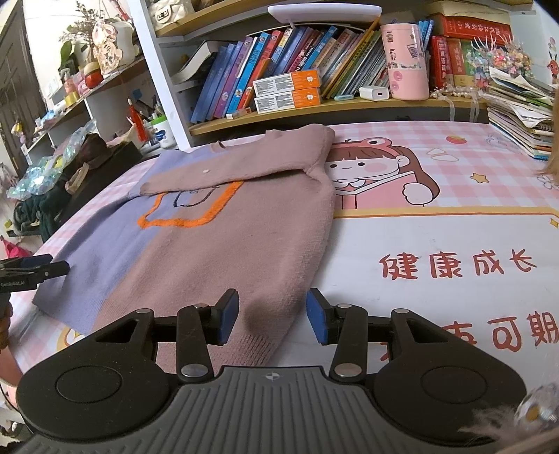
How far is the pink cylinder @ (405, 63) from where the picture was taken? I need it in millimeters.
368mm
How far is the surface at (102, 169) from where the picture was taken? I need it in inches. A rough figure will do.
23in
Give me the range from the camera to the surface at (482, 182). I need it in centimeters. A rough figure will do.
22cm
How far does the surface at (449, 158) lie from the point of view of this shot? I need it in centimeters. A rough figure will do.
28cm
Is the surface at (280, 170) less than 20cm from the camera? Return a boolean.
false
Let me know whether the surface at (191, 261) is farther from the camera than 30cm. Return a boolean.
false
